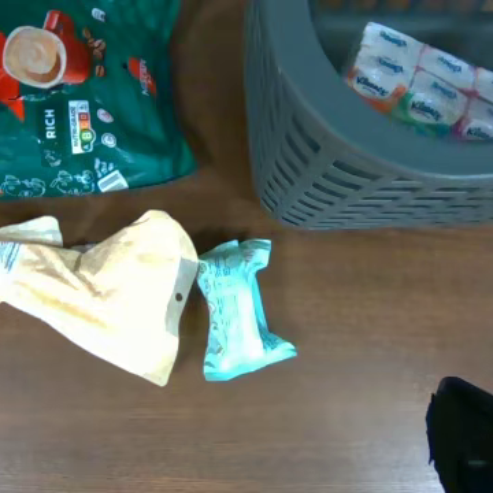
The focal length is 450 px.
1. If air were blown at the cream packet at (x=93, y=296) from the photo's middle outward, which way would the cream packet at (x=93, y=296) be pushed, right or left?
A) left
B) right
A
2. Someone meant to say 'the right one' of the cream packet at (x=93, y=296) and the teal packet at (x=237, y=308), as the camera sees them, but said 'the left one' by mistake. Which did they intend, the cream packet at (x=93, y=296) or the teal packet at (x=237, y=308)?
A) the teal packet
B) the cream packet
A
